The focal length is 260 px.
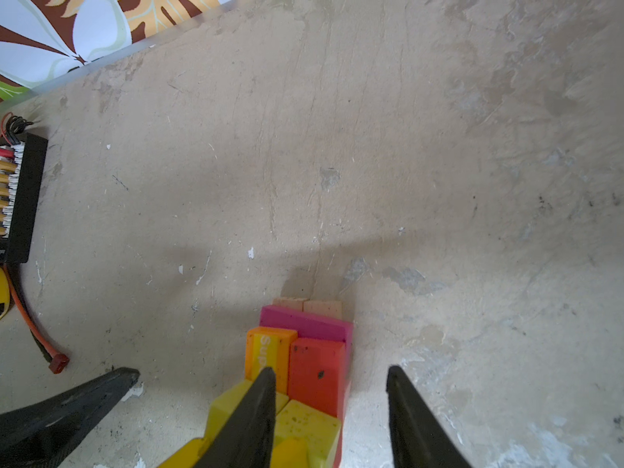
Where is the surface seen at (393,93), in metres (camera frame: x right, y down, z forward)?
(0.063, -0.100, 0.196)

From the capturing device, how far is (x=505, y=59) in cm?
17.1

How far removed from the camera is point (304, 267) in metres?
0.20

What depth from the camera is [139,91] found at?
29.4cm

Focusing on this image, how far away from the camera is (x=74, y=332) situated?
0.28 m

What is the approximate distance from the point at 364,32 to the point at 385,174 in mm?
115

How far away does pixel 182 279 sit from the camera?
24.1 cm

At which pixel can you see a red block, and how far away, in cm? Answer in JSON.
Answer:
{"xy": [316, 373], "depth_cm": 14.4}

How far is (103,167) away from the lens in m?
0.30

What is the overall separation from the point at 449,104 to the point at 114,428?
37.4 centimetres

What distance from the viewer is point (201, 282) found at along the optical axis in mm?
233

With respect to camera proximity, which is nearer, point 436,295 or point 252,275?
point 436,295

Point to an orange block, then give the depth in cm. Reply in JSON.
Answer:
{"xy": [266, 348], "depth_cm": 15.6}

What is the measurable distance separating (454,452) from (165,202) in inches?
10.82

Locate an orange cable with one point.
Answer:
(32, 324)

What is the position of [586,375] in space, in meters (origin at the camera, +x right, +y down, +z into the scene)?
(0.153, 0.074, 0.136)

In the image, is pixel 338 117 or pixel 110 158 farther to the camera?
pixel 110 158

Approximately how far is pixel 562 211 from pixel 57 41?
0.54 m

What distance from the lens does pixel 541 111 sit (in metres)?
0.16

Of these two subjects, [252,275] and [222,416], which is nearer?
[222,416]

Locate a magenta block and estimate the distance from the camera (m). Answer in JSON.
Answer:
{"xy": [307, 324], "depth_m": 0.163}
